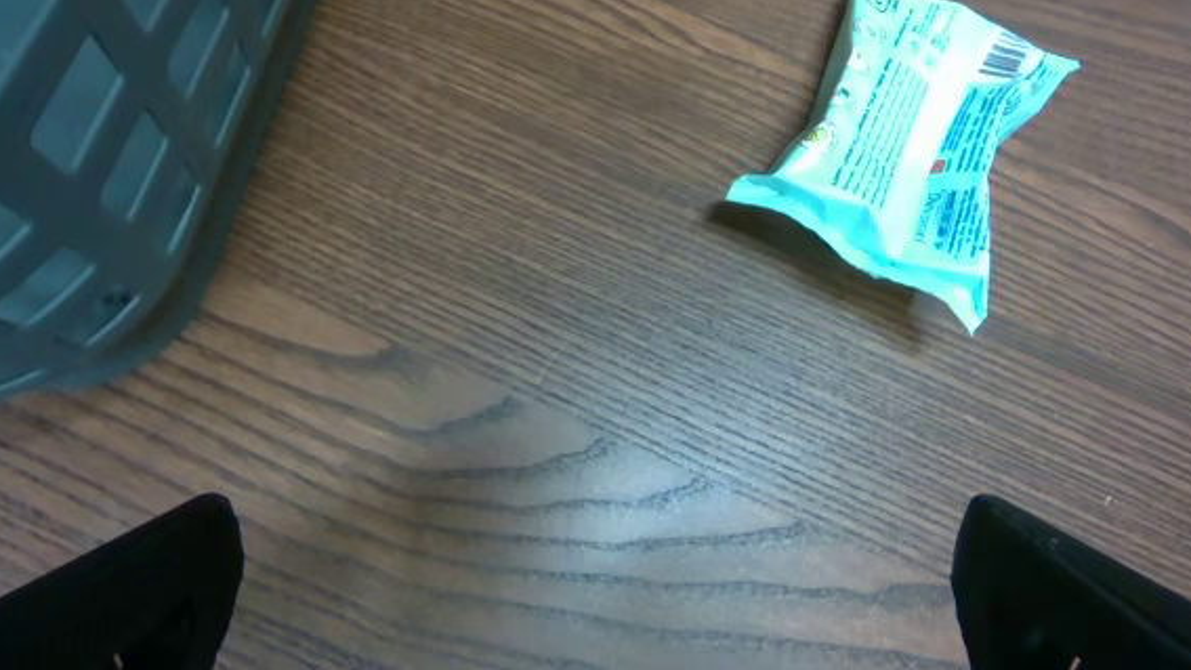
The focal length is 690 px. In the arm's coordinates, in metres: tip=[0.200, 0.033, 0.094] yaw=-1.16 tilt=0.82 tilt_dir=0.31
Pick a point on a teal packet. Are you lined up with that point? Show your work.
Teal packet: pixel (935, 82)
Spot straight below the gripper: (542, 540)
Gap right in the picture ≈ 0.127 m
Gap up in the picture ≈ 0.146 m
Picture right, in the arm's axes = (cos(yaw), sin(yaw)) = (cos(-1.16), sin(-1.16)) = (0.399, -0.917)
Picture up, in the arm's axes = (-sin(yaw), cos(yaw)) = (0.917, 0.399)
Move = gap right × picture right + gap up × picture up = 0.127 × (0.399, -0.917) + 0.146 × (0.917, 0.399) = (0.185, -0.058) m
New position = tip + move = (0.200, 0.033) + (0.185, -0.058) = (0.385, -0.025) m
Distance to move = √(0.185² + (-0.058)²) = 0.194 m
Lined up (within 0.02 m)? 0.194 ≥ 0.02, so no
